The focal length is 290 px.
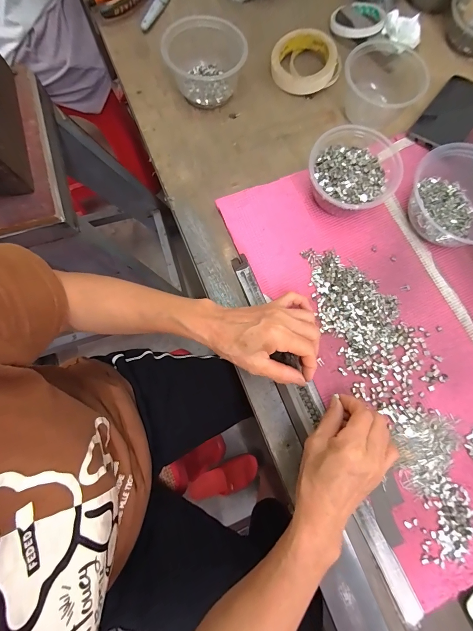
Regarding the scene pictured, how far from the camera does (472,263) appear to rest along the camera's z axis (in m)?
0.380

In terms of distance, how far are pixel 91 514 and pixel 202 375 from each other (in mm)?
320

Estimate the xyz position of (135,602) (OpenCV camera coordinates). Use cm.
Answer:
(-14.5, 41.4, 44.7)

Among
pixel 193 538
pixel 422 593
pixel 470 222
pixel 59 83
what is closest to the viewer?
pixel 422 593

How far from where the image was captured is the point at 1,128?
41.6 centimetres

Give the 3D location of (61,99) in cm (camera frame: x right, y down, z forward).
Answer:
(-44.2, -55.1, 74.6)

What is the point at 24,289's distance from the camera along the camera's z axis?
284 mm

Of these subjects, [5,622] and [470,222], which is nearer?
[5,622]

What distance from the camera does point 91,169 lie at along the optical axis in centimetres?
69.4

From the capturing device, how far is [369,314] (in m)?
0.363

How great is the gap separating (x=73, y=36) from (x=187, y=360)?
758 mm

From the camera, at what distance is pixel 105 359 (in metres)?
0.525

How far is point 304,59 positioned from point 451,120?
0.315 metres

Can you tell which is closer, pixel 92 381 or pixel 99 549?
pixel 99 549

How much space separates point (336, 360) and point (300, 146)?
0.322 m

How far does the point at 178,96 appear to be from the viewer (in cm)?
44.0

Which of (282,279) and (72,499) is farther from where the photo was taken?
(282,279)

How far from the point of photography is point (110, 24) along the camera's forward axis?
0.465 metres

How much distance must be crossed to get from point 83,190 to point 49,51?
44.2 cm

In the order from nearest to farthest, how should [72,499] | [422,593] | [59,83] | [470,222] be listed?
[72,499] < [422,593] < [470,222] < [59,83]

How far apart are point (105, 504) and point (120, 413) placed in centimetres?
14.6

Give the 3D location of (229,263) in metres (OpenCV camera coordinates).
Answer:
(-0.009, -0.071, 0.395)

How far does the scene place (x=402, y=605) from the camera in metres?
0.308
